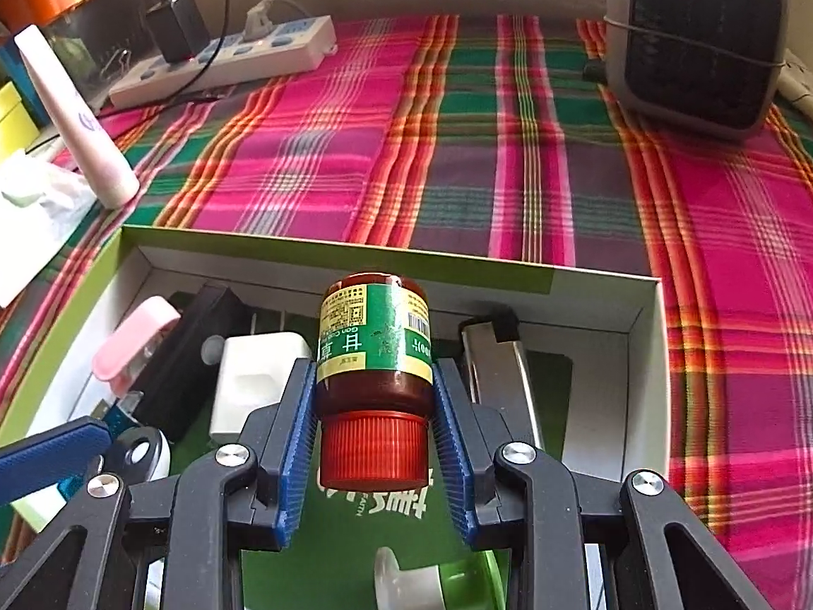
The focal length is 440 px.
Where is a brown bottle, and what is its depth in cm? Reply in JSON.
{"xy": [374, 401], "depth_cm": 9.8}
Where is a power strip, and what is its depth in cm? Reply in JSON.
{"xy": [292, 47], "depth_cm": 33.2}
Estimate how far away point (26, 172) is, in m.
0.277
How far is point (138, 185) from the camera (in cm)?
28.6
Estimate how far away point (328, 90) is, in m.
0.316
